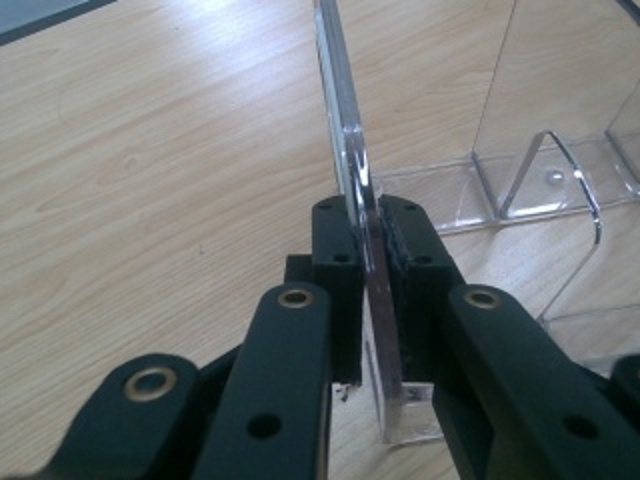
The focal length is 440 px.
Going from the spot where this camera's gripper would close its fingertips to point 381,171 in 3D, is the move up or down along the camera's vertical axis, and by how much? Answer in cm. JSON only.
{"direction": "up", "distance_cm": 3.6}

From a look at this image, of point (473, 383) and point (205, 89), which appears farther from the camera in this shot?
point (205, 89)

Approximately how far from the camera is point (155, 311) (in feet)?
0.745

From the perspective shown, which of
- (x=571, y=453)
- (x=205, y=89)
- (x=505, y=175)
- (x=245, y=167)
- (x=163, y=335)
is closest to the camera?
(x=571, y=453)

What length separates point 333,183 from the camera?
255 mm

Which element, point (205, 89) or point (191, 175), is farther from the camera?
point (205, 89)

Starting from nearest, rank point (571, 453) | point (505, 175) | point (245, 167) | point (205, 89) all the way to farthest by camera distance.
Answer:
point (571, 453)
point (505, 175)
point (245, 167)
point (205, 89)

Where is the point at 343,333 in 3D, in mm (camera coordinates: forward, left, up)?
(86, -5, -18)

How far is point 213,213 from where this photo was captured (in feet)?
0.835

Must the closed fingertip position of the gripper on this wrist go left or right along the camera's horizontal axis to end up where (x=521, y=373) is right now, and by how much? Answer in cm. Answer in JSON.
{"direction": "right", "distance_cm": 1.9}

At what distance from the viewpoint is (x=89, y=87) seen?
33.1 cm

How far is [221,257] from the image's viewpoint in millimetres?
238

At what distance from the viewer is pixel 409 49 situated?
309mm

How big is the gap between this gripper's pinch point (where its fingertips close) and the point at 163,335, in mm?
151

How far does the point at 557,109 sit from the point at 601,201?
0.073 m

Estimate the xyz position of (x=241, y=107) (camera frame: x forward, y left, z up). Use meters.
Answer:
(0.298, 0.054, 0.091)

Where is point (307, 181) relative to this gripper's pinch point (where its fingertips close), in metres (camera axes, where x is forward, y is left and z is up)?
(0.151, 0.016, 0.030)

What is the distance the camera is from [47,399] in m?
0.210

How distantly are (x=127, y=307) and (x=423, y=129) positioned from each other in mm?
199

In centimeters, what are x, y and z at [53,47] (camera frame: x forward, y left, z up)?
(36.5, 22.1, 16.0)

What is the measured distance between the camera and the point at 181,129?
295mm

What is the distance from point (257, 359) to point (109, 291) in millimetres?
202

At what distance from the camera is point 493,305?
7.4cm

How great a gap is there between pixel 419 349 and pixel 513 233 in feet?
0.535

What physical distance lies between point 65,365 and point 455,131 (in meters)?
0.250

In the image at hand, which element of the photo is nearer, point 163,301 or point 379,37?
point 163,301
